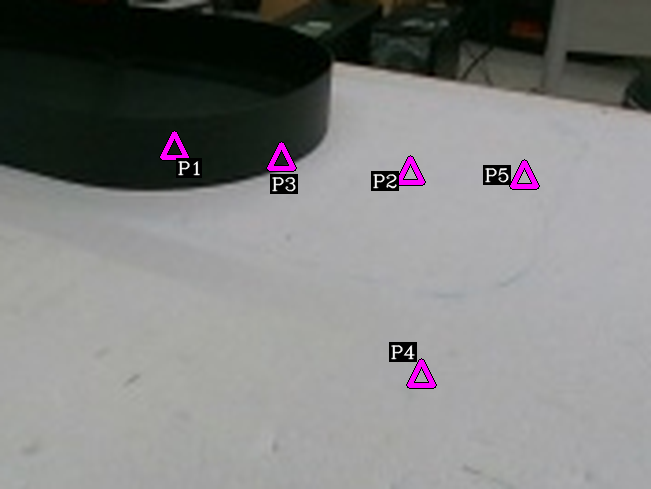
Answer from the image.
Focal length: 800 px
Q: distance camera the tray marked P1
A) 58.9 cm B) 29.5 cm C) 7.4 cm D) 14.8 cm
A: B
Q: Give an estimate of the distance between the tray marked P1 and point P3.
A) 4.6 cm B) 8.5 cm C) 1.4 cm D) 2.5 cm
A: A
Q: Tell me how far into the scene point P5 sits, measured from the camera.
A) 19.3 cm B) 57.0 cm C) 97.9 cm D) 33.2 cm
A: D
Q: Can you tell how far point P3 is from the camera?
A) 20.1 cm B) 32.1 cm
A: B
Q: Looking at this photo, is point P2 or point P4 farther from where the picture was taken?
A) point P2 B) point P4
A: A
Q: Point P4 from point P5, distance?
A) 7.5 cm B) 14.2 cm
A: B
